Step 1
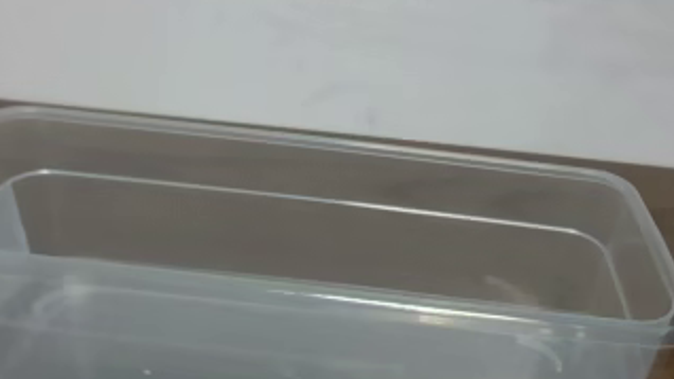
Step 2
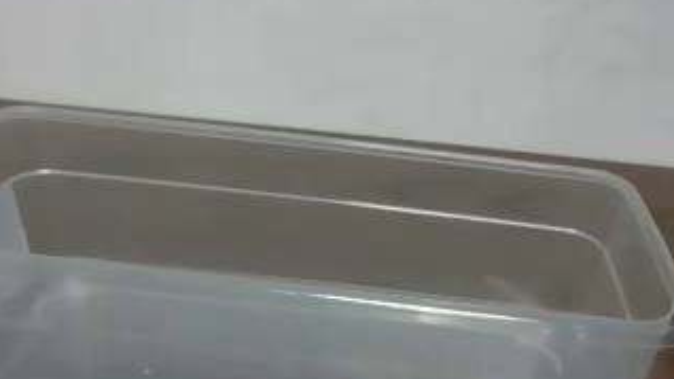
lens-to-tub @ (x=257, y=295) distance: 24.2 cm.
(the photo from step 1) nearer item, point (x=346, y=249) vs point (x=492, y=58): Point (x=346, y=249).
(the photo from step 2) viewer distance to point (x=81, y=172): 36.8 cm.
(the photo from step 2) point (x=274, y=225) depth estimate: 36.7 cm.
